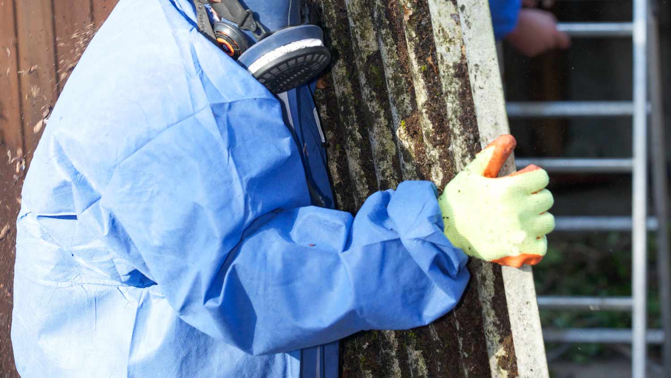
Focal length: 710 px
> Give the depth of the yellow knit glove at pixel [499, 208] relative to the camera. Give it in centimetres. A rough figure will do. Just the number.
74
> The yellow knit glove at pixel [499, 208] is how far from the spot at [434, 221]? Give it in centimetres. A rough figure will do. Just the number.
7
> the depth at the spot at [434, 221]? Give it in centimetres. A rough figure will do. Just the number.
75
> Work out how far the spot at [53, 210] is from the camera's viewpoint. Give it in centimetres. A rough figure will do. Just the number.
87
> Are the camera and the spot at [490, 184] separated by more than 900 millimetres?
no
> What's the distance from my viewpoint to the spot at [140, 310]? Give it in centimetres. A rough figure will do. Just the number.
87
